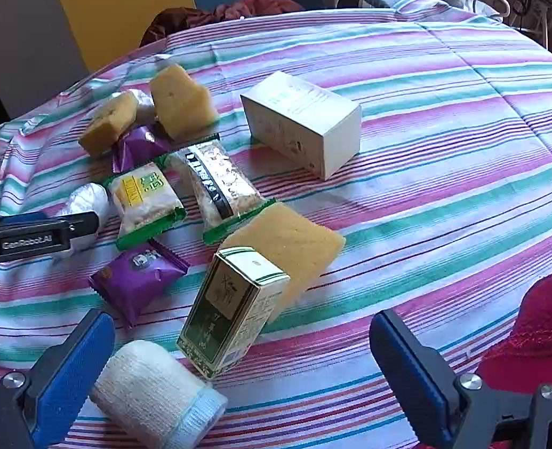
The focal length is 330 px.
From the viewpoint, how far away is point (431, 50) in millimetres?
376

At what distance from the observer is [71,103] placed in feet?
1.30

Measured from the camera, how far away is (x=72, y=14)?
0.67m

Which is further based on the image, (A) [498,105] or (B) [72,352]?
(A) [498,105]

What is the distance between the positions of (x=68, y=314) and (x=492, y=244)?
338mm

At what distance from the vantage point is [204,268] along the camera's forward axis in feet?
0.77

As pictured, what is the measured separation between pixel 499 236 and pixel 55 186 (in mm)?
440

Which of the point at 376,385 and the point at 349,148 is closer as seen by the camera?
the point at 376,385

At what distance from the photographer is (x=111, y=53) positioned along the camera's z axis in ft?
2.58

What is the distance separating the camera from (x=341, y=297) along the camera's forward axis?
0.689 ft

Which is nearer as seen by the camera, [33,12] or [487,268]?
[487,268]

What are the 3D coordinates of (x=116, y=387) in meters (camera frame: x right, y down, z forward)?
(-0.086, 0.092, 0.151)

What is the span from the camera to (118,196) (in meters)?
0.25

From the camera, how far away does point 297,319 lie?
0.20 meters

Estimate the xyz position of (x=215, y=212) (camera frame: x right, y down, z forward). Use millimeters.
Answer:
(-44, -9, 234)

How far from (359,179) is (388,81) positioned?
6.31 inches

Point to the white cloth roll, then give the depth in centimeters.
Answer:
[160,398], 14.7 centimeters

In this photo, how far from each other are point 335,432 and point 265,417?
42 millimetres
